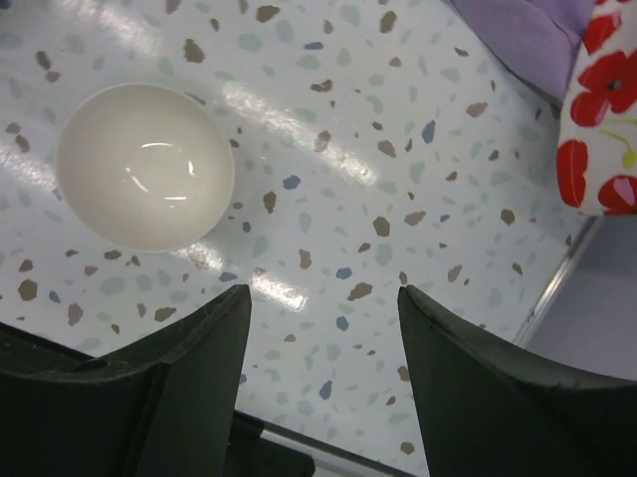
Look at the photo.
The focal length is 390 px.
Input: Would turning the camera left reduce the error in centring the white bowl @ (144, 164)?
[A] yes
[B] no
Output: [A] yes
Input: Which way should the camera turn, left or right, for the purple cloth @ (533, 35) to leave the frame before whatever is at the centre of the current view does?
[A] right
[B] left
Output: [B] left
